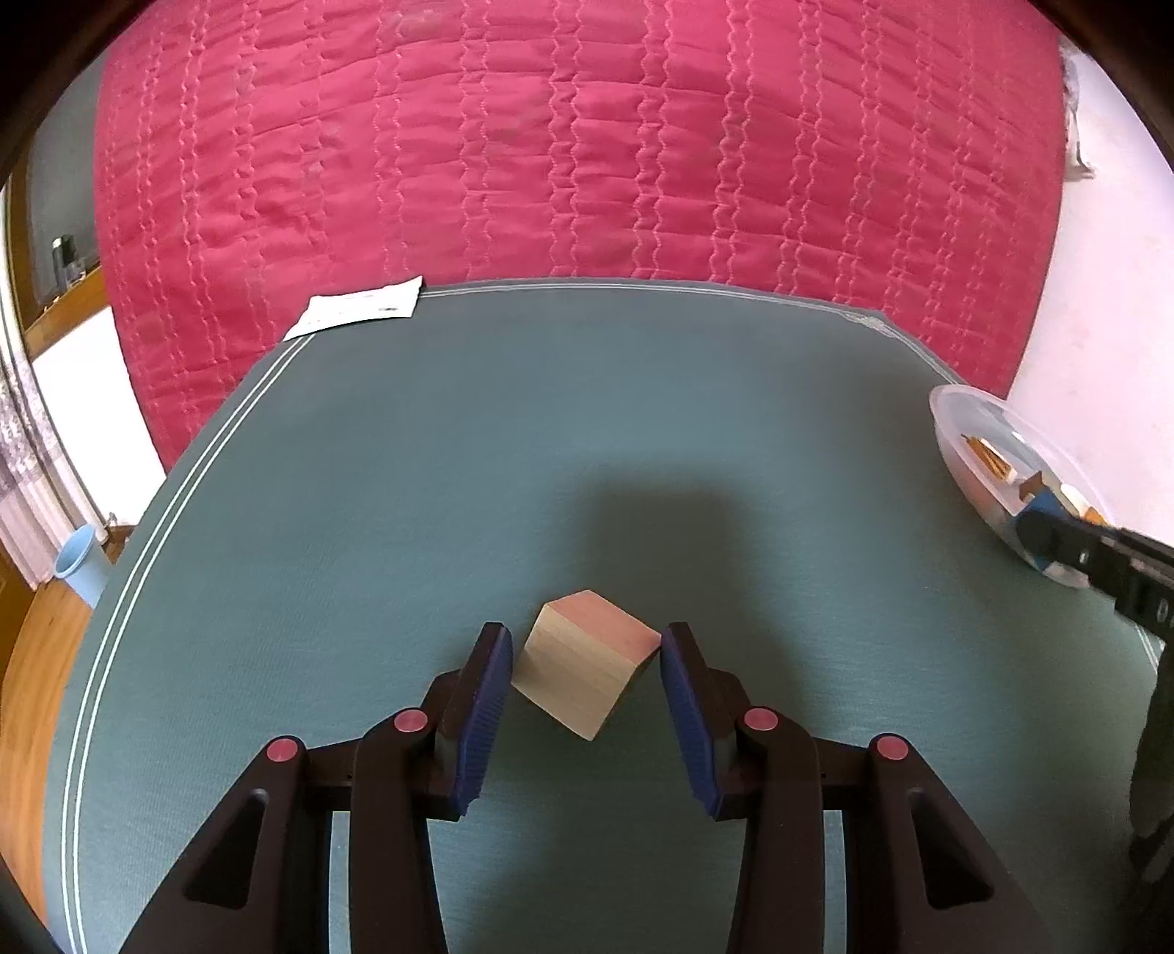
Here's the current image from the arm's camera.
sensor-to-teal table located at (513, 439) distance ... 251mm
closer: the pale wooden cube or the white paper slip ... the pale wooden cube
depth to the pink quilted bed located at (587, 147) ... 382mm
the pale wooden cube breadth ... 30mm
